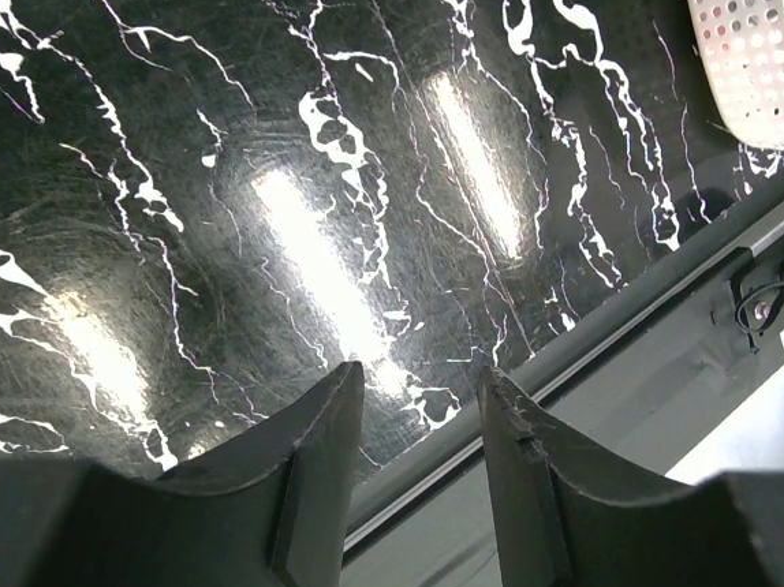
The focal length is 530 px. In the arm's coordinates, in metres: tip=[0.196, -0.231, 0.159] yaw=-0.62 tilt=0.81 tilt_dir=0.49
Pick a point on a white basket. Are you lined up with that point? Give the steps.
White basket: at (777, 34)
Where the gripper would land if lowered vertically: (305, 299)
Error right in the image ≈ 0.256 m
Error up in the image ≈ 0.149 m
Image right, in the arm's axes = (cos(yaw), sin(yaw)) = (cos(-0.62), sin(-0.62)) = (0.814, -0.581)
Image up, in the arm's axes = (-sin(yaw), cos(yaw)) = (0.581, 0.814)
Move = error right * image right + error up * image up = 0.256 * (0.814, -0.581) + 0.149 * (0.581, 0.814) = (0.295, -0.027) m
New position = tip + move = (0.196, -0.231) + (0.295, -0.027) = (0.491, -0.258) m
Length of the move = sqrt(0.295^2 + (-0.027)^2) = 0.296 m
Lined up (within 0.02 m)? 0.296 >= 0.02, so no
